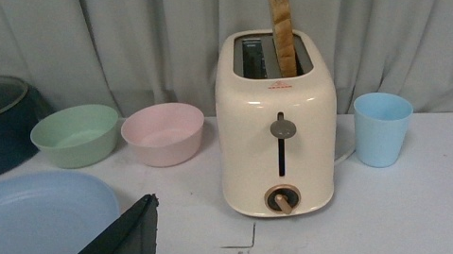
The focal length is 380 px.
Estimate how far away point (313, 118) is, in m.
0.371
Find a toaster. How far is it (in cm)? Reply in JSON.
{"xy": [276, 121], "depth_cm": 35.4}
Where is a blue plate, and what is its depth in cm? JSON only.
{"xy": [26, 223], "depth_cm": 42.9}
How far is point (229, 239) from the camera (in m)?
0.408
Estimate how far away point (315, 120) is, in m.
0.372
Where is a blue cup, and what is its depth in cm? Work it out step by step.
Position in the image: (379, 145)
Edge pixels: (383, 93), (383, 166)
Apparent size = 166 - 93 = 73 px
Real size ≈ 10.2 cm
Distance from the camera = focal length × real size / apparent size = 380 × 10.2 / 73 = 53.1 cm
